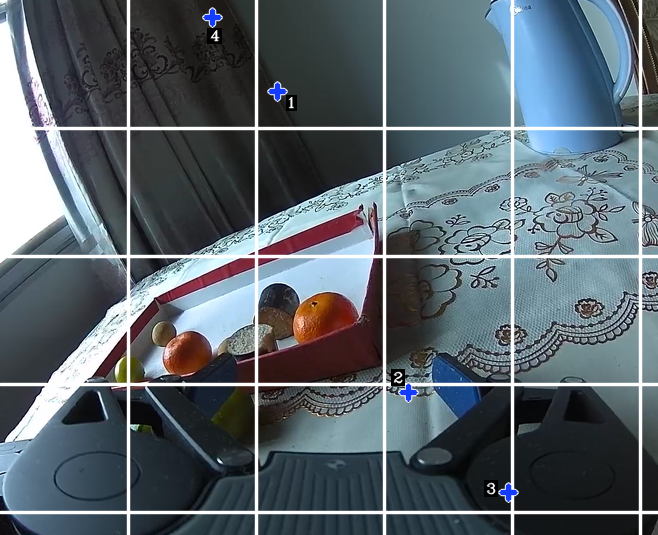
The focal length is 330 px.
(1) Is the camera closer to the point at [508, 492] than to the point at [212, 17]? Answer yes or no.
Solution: Yes
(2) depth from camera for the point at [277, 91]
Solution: 124.1 cm
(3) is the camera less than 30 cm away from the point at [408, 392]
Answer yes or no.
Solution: Yes
